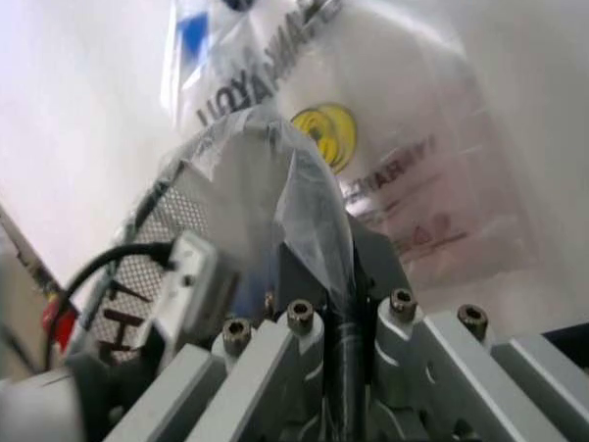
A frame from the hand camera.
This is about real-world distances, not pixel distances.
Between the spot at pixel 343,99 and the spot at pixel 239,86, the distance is fourteen centimetres.
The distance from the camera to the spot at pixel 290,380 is eight centimetres.
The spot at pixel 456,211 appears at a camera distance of thirty-one centimetres.
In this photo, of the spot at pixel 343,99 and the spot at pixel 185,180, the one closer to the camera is the spot at pixel 185,180.
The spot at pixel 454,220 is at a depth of thirty-one centimetres.
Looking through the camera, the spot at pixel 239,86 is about thirty-nine centimetres away.
